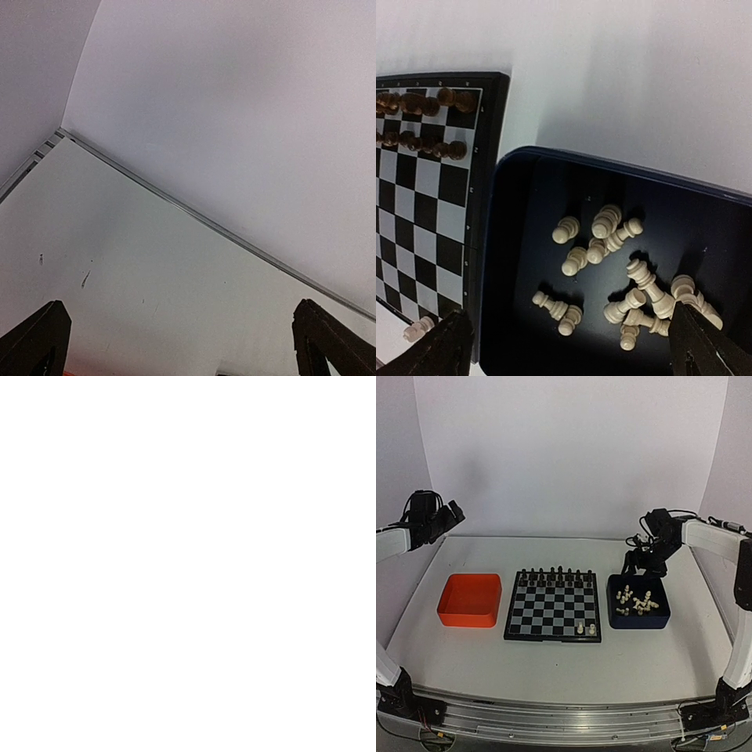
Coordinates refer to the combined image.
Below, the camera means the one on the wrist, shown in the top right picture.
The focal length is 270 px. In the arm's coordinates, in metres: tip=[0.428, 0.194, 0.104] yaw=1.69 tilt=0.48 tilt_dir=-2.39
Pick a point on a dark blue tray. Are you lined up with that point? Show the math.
Dark blue tray: at (523, 235)
Spot straight below the gripper: (607, 258)
Offset right in the picture ~ -0.070 m
Offset up in the picture ~ 0.006 m
Picture right, in the arm's axes = (cos(yaw), sin(yaw)) = (cos(1.69), sin(1.69)) = (-0.119, 0.993)
Picture up, in the arm's axes = (-sin(yaw), cos(yaw)) = (-0.993, -0.119)
Move = offset right * picture right + offset up * picture up = -0.070 * (-0.119, 0.993) + 0.006 * (-0.993, -0.119) = (0.002, -0.070) m
Target = tip + move = (0.428, 0.194) + (0.002, -0.070) = (0.430, 0.124) m
Distance to move = sqrt(0.002**2 + (-0.070)**2) = 0.070 m
Lined up (within 0.02 m)? 0.070 >= 0.02, so no
